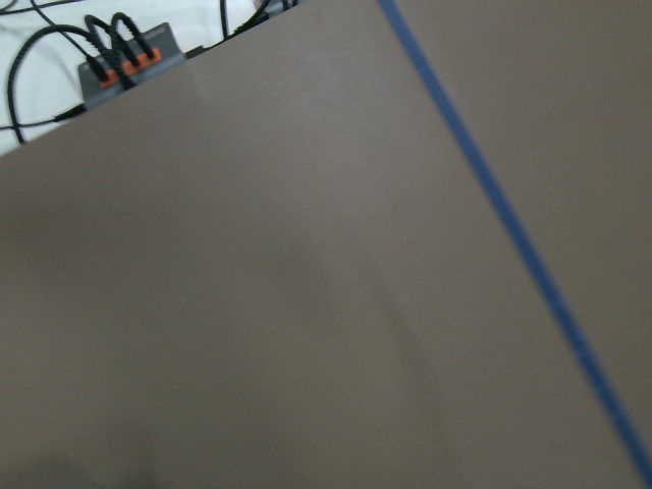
Check: point (495,423) nearer than 100 millimeters to camera? Answer: No.
Check: point (304,223) nearer than 150 millimeters to camera? Answer: No.
Check: point (204,416) nearer than 110 millimeters to camera? Answer: No.
Check: point (549,411) nearer than 100 millimeters to camera? Answer: No.
Check: point (215,150) nearer than 200 millimeters to camera? Answer: No.
Check: point (603,348) nearer than 200 millimeters to camera? Answer: No.
